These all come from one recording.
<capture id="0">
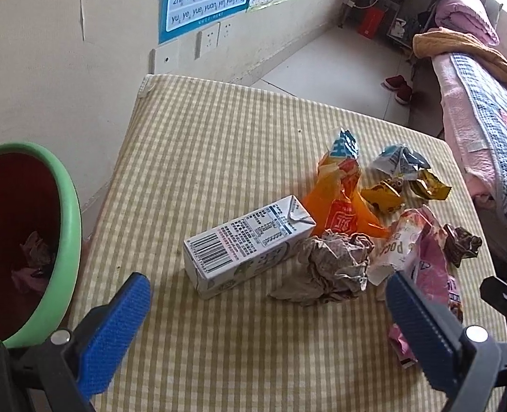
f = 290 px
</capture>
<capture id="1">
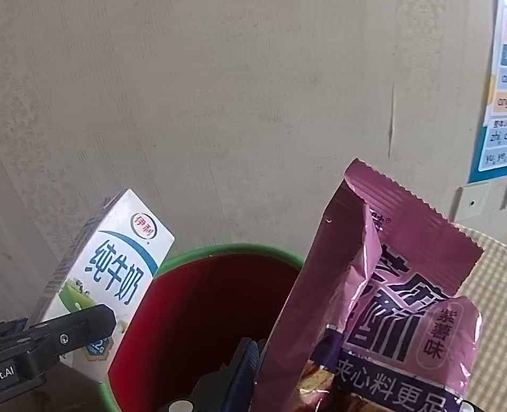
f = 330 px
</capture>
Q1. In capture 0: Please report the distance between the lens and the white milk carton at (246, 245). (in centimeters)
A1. 22.7

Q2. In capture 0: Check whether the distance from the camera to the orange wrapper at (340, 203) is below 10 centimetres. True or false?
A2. false

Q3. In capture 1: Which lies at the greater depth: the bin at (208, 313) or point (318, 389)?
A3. bin at (208, 313)

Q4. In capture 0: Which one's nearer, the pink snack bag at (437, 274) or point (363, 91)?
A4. pink snack bag at (437, 274)

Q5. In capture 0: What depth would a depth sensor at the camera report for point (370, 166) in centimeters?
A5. 38.7

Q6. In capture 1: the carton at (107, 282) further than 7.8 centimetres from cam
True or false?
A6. true

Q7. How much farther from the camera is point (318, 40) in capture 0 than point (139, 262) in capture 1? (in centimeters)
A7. 146.2

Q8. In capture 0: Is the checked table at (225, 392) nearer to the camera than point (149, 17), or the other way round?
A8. checked table at (225, 392)

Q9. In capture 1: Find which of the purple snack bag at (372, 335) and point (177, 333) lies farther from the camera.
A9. point (177, 333)

